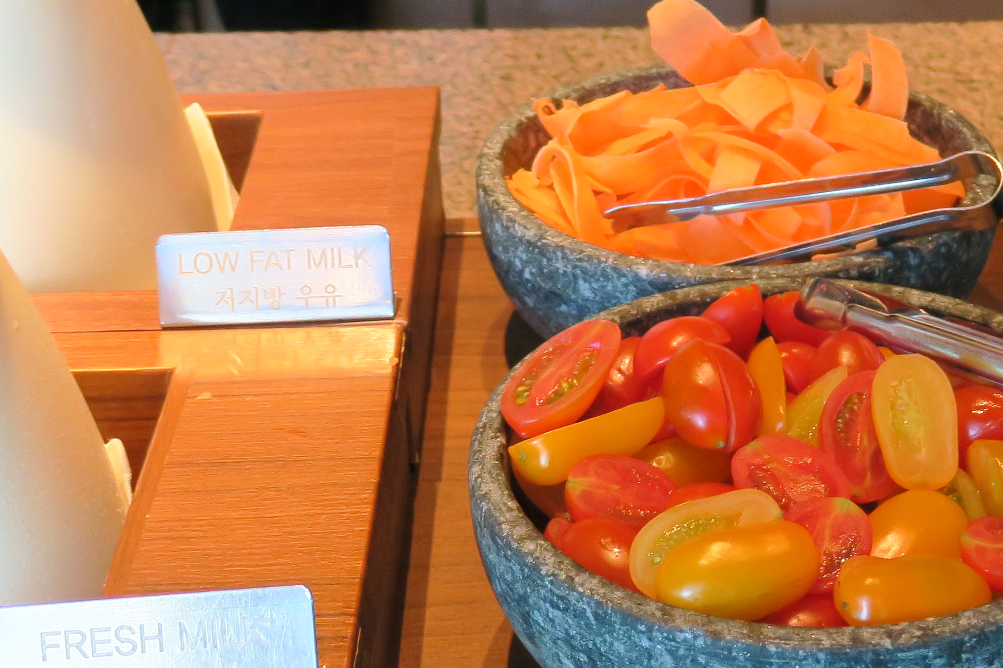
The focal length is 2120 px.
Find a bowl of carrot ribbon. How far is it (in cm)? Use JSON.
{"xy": [705, 153], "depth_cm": 81.1}
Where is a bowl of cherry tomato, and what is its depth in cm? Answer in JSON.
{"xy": [797, 545], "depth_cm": 60.3}
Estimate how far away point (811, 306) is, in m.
0.708
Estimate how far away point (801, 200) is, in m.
0.784
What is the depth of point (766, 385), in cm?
68.5
